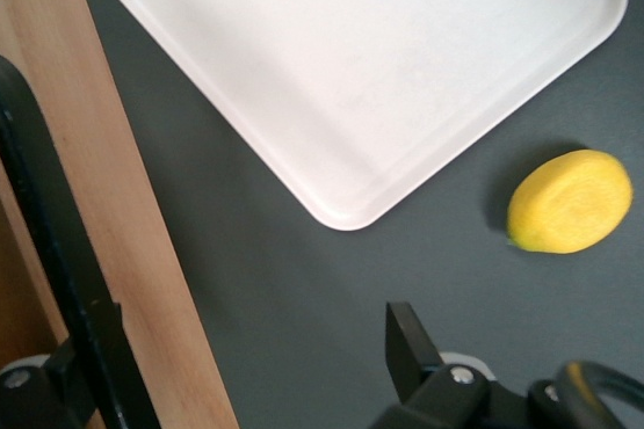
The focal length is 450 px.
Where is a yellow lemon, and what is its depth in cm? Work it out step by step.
Pixel: (572, 202)
Edges: (550, 159), (585, 248)
Span in pixels = √((585 - 550)² + (248 - 159)²) = 96 px
Real span ≈ 6.4 cm
Depth = focal length × real span / span in pixels = 450 × 6.4 / 96 = 30.0 cm
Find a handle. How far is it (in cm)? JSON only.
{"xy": [31, 174], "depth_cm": 10.2}
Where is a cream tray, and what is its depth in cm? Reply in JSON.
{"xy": [342, 29], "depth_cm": 34.1}
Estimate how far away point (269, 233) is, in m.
0.387
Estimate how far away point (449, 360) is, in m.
0.114
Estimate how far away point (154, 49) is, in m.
0.378
